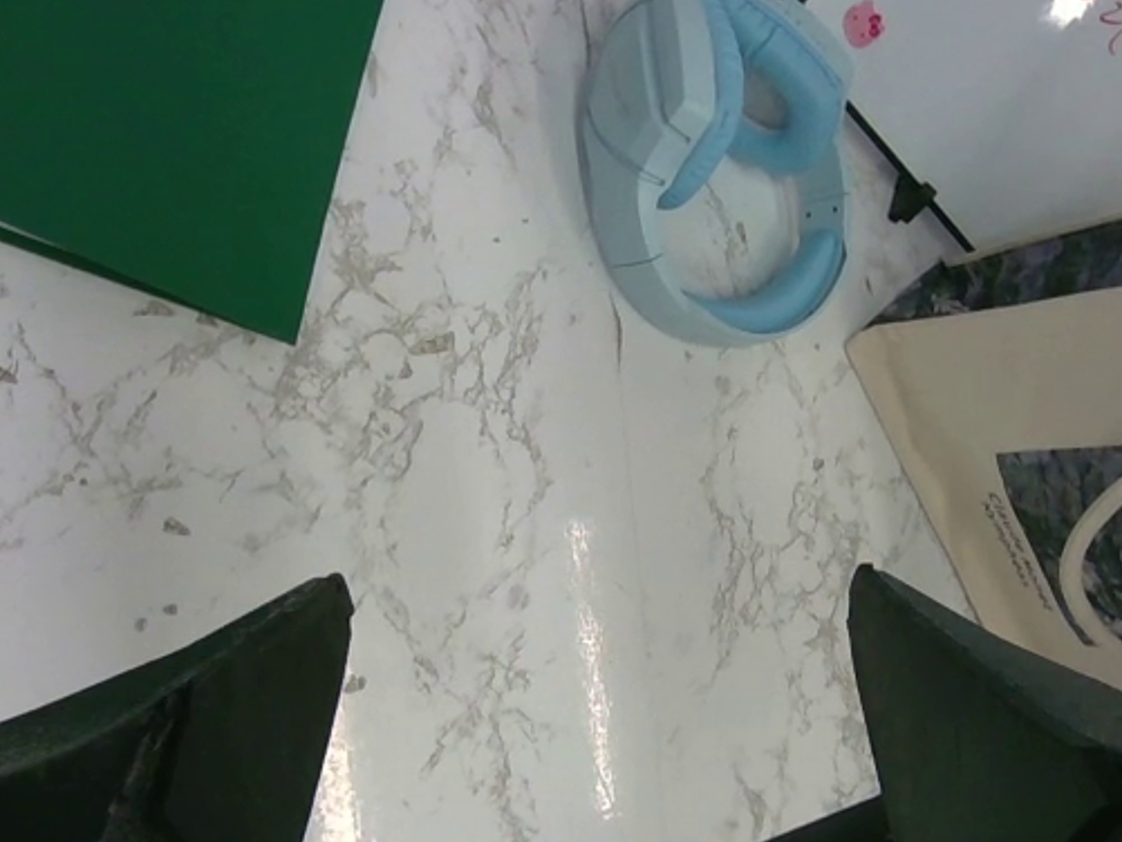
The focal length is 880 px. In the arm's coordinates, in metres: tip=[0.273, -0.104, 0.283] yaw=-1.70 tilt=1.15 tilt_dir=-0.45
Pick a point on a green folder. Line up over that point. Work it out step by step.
Green folder: pixel (126, 108)
Spot straight below the gripper: (237, 614)
Offset right in the picture ~ -0.061 m
Offset up in the picture ~ 0.197 m
Picture right, in the arm's axes = (cos(yaw), sin(yaw)) = (cos(-1.70), sin(-1.70)) = (-0.129, -0.992)
Picture up, in the arm's axes = (-sin(yaw), cos(yaw)) = (0.992, -0.129)
Move = offset right * picture right + offset up * picture up = -0.061 * (-0.129, -0.992) + 0.197 * (0.992, -0.129) = (0.203, 0.035) m
New position = tip + move = (0.273, -0.104) + (0.203, 0.035) = (0.476, -0.069) m
Length of the move = sqrt(0.203**2 + 0.035**2) = 0.206 m
Already lined up (within 0.02 m)? 0.206 >= 0.02, so no
